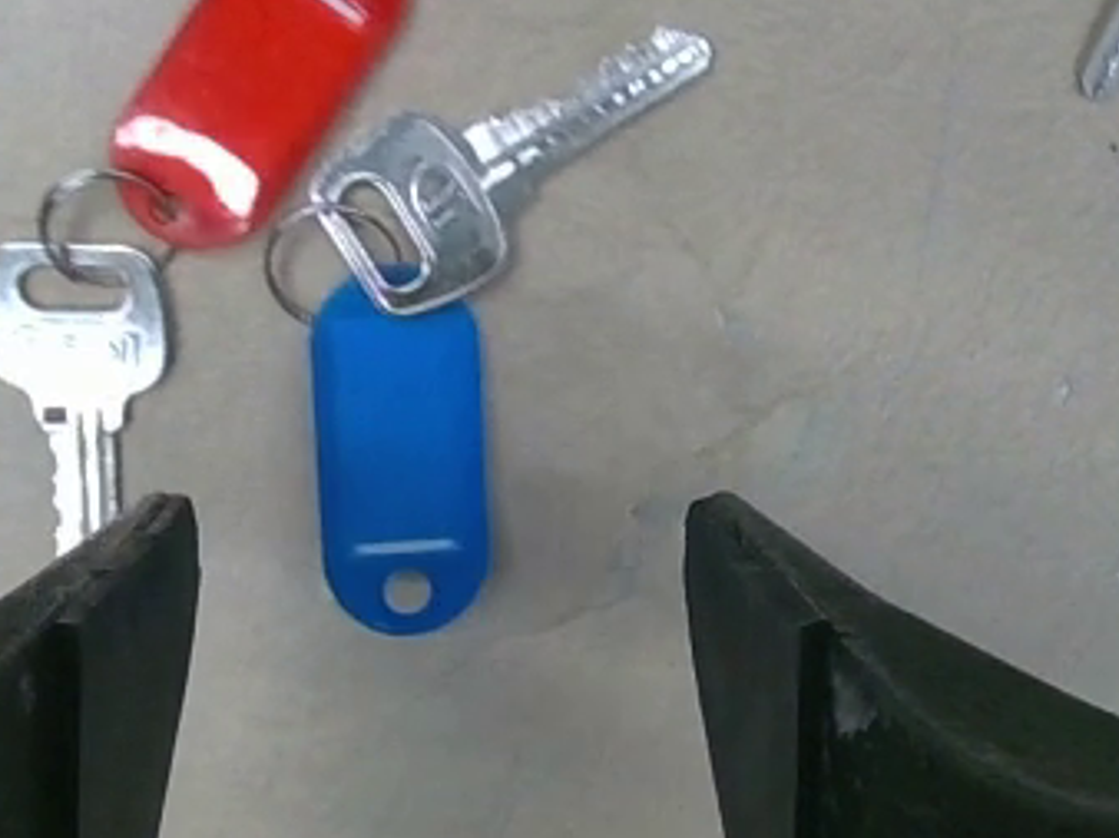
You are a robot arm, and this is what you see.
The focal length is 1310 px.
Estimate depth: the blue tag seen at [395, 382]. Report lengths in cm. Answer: 16.9
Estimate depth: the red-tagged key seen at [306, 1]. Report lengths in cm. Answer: 16.0
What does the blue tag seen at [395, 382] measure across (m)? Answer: 0.022
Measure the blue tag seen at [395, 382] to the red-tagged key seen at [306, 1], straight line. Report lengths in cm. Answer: 4.9
